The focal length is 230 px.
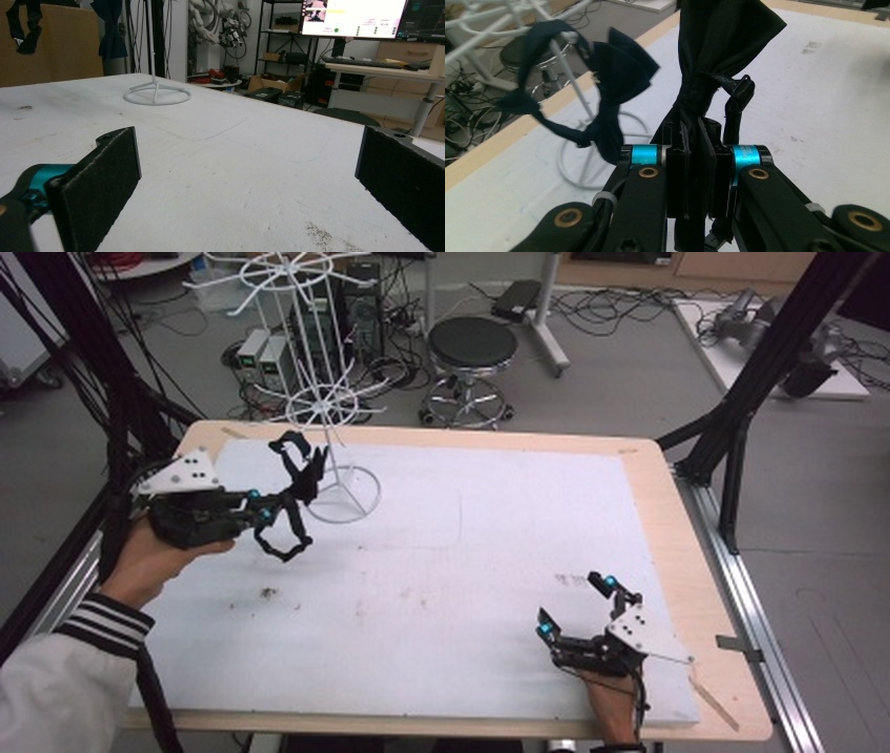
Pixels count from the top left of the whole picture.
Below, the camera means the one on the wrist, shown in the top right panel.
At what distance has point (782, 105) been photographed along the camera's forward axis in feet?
1.150

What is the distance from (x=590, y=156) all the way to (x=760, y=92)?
0.284 metres

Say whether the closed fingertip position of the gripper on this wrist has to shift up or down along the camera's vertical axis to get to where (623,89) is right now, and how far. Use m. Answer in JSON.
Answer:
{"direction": "up", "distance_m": 0.034}

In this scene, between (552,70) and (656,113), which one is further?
(552,70)

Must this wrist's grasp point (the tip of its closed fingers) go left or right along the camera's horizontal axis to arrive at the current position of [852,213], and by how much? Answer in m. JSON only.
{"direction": "right", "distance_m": 0.035}

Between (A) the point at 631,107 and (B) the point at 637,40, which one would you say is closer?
(A) the point at 631,107

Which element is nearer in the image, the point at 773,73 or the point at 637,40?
the point at 773,73

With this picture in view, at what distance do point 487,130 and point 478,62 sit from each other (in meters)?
0.479

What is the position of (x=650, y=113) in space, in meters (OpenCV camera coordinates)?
(-0.028, -0.019, 0.368)

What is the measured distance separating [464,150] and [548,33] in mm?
1482

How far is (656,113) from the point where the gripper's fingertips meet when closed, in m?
0.258

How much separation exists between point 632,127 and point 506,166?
0.189 meters

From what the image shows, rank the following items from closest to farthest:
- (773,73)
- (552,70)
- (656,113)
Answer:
(656,113)
(773,73)
(552,70)

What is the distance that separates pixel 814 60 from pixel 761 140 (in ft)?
0.733

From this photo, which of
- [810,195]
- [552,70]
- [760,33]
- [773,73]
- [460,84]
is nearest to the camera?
[760,33]

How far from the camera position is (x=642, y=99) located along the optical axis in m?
0.393

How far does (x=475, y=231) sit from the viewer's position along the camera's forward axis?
10.62 inches

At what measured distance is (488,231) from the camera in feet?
0.880

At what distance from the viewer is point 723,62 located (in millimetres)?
91

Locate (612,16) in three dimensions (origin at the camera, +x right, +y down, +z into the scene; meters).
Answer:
(-0.527, -1.043, 2.160)

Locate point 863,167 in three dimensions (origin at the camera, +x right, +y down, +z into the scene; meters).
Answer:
(0.236, 0.050, 0.273)

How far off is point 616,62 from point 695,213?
4.50 inches

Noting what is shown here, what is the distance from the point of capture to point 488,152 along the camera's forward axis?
0.367m

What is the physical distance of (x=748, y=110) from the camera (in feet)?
1.149

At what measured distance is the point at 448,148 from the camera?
1.143 m

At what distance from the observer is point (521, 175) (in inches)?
12.38

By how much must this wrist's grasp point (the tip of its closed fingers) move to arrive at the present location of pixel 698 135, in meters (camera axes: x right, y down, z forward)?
(0.003, -0.003, -0.023)
